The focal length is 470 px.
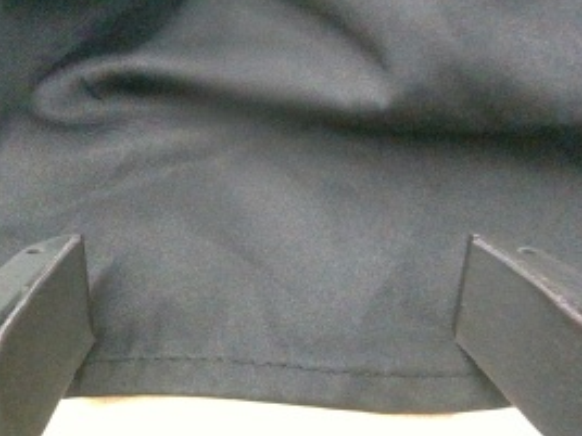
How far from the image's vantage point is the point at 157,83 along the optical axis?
112 mm

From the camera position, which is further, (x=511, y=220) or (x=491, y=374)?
(x=511, y=220)

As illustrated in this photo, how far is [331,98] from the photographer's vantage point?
0.326ft

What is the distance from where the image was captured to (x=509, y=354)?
0.078 m

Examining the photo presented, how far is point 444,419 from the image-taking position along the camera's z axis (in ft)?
0.328

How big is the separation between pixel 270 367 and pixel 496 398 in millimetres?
42

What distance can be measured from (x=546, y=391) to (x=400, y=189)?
1.85 inches

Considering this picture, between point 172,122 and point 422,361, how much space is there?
0.075m

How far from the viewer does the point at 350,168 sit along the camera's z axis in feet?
0.347

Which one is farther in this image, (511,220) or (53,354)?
(511,220)

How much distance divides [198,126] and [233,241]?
0.030 meters

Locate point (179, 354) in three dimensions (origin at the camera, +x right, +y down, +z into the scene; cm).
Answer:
(-2.3, 2.8, 9.2)

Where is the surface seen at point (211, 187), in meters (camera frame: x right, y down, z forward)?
(-0.019, -0.007, 0.108)

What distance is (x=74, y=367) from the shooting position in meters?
0.080

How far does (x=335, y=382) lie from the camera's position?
97 mm

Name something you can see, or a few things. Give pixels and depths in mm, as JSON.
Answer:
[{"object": "shirt", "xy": [252, 187], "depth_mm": 109}]

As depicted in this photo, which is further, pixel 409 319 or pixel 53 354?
pixel 409 319

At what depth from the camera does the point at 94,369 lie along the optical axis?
0.087 meters
